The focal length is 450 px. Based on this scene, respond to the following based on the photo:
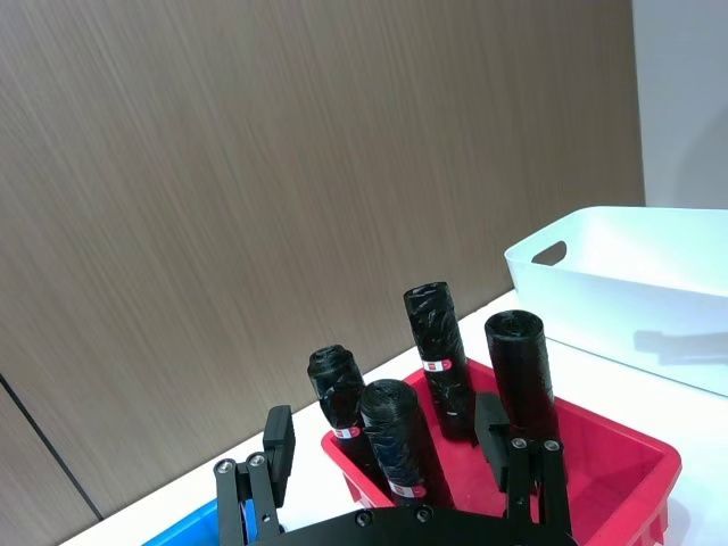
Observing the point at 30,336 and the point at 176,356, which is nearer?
the point at 30,336

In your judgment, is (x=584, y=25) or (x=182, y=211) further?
(x=584, y=25)

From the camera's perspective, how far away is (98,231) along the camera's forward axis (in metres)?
0.466

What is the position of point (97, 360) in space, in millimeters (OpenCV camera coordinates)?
(-294, 102, 486)

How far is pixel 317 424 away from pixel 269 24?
0.485 meters

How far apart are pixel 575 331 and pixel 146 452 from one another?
530 mm

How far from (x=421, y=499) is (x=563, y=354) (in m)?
0.316

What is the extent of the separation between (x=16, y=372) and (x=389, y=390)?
0.402 m

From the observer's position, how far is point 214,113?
496 mm

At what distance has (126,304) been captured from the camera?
1.608 feet

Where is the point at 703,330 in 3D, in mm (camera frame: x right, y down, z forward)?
(302, 57, 397)

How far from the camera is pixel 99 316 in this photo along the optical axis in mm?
480

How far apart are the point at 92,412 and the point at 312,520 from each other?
0.271 m

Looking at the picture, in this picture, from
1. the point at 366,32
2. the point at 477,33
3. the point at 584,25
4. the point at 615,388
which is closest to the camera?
the point at 615,388

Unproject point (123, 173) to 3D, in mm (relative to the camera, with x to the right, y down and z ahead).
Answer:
(-255, -98, 467)

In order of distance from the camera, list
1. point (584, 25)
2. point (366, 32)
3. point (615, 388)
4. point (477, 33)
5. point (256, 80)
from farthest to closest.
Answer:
point (584, 25)
point (477, 33)
point (366, 32)
point (256, 80)
point (615, 388)

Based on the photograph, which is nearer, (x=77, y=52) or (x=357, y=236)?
(x=77, y=52)

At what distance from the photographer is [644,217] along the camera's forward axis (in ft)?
1.945

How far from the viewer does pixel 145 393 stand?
1.689ft

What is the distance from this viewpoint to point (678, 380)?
446mm

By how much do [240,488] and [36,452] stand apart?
45.8 centimetres

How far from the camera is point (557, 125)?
0.718 m

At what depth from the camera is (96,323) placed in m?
0.480
